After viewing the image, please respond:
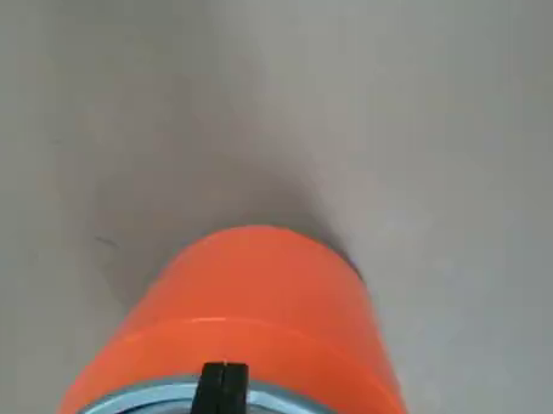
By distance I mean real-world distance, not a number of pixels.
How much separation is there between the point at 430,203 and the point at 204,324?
21.8cm

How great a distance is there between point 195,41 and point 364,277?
0.693ft

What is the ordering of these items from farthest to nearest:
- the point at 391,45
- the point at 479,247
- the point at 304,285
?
1. the point at 479,247
2. the point at 391,45
3. the point at 304,285

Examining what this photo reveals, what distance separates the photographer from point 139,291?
371mm

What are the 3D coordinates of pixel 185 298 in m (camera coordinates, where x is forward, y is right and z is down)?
(0.228, -0.045, 0.045)

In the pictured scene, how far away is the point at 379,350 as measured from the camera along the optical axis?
0.242 m

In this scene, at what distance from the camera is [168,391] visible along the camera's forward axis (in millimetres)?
155

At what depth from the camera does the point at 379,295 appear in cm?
36.4

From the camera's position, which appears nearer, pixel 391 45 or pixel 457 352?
pixel 391 45

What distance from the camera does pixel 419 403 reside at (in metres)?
0.381

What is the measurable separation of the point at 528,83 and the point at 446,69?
0.182 feet

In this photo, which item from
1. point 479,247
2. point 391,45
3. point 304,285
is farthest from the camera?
point 479,247

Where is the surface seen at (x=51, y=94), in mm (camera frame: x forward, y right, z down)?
(343, -165, -83)

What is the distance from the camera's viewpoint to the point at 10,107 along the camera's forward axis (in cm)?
34.6

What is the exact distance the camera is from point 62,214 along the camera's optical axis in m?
0.361

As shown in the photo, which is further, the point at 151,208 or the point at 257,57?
the point at 151,208

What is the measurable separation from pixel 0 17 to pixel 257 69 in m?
0.188

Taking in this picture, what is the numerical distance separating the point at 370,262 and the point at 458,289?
7.1 cm

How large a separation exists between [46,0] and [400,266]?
31.9 cm

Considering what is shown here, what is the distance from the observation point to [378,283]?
0.362 m

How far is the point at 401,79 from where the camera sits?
333 millimetres

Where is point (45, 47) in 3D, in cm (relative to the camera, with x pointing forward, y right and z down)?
(33.6, -16.6, -11.4)

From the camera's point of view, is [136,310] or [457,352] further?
[457,352]
